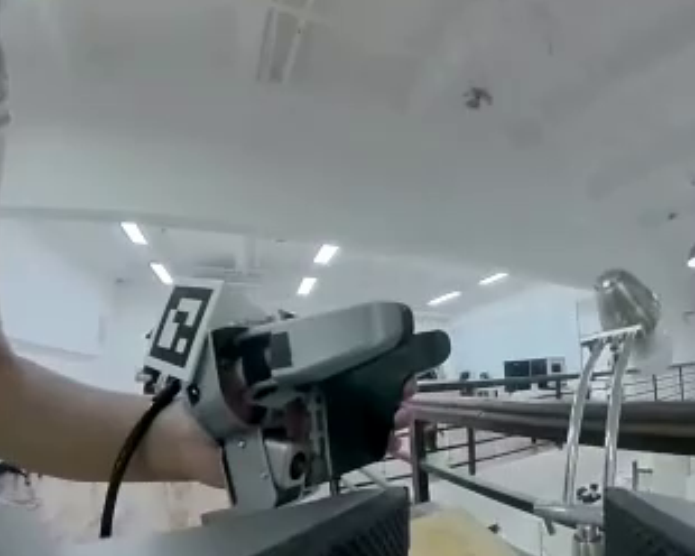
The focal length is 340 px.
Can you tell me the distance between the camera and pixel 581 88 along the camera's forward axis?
8.676 ft

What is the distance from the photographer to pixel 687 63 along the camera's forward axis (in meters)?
1.862

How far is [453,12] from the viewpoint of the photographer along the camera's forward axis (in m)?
2.363

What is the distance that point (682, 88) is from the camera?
2.095m

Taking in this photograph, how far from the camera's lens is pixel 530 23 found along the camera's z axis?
225.4 cm

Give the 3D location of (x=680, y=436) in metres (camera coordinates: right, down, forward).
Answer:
(0.444, 0.221, 0.280)

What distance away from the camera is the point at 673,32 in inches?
66.96

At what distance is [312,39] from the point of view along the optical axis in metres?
2.679

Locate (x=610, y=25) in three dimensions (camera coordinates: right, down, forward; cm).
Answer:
(190.1, -227.6, 196.4)

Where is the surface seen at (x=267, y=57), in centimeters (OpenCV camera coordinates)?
(-77.0, -179.6, 280.0)

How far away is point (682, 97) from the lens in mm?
2174

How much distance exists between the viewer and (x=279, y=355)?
0.682 ft
